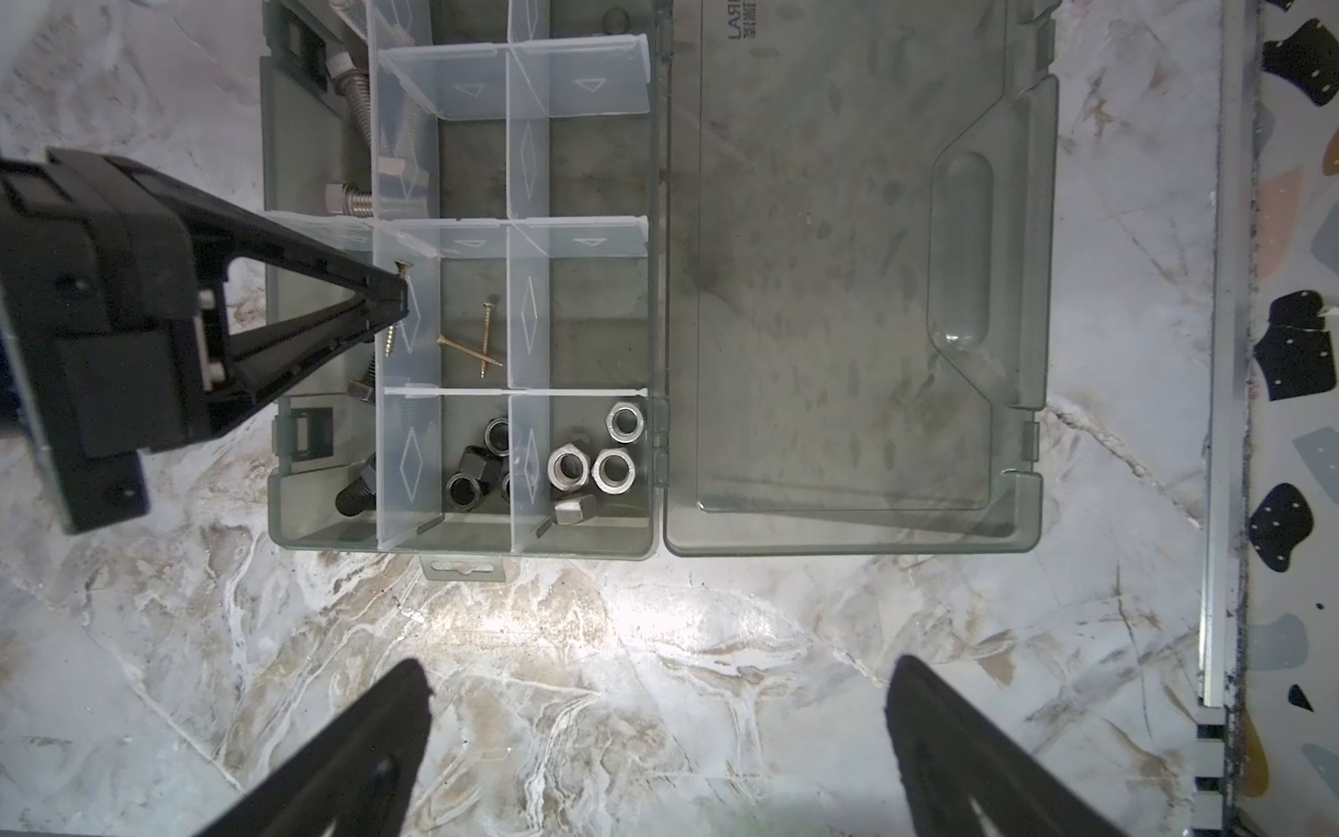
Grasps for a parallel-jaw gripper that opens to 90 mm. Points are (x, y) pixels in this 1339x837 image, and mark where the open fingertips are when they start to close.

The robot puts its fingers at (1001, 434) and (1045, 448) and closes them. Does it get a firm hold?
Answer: Yes

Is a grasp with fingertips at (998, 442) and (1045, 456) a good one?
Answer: Yes

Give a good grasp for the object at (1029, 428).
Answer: [[983, 421], [1059, 435]]

